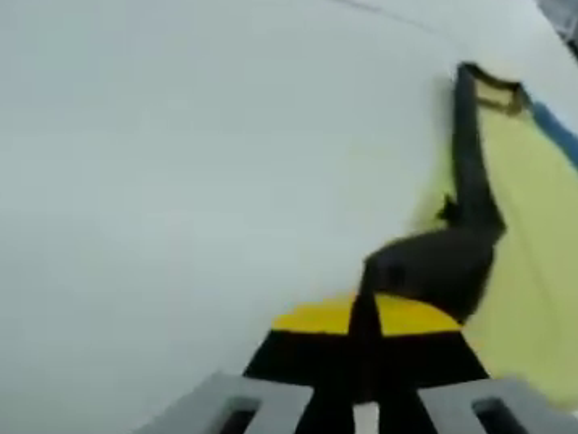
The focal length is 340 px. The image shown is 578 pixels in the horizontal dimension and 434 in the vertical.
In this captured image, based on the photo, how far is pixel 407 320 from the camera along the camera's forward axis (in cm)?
9.1

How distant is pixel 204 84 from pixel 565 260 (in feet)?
1.390

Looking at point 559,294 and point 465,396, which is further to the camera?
point 559,294

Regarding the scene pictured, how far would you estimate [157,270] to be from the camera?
0.217m

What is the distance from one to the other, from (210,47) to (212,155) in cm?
12.7

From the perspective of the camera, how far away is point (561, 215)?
322mm

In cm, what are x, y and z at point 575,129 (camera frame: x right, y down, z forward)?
(48.7, -13.1, 42.3)

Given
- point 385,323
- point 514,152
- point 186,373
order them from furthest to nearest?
point 514,152 > point 186,373 > point 385,323

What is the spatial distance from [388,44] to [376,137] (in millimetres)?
163

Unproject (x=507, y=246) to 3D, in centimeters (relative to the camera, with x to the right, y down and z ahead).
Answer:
(20.8, 3.7, 28.5)

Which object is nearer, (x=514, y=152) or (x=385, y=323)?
(x=385, y=323)

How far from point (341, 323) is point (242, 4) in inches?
14.93

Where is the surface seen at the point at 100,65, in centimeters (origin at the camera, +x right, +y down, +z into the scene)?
(-18.6, -12.8, 26.6)

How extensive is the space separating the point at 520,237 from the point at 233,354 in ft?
0.948

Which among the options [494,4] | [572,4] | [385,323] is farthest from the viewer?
[572,4]

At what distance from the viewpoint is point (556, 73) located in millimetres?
501

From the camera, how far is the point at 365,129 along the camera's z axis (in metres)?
0.306

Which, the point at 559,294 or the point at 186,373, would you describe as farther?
the point at 559,294

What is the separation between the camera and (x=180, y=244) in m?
0.227

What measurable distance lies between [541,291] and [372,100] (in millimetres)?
266

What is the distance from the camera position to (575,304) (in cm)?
27.2

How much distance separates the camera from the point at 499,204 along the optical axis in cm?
30.4

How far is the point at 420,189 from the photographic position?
0.290 meters
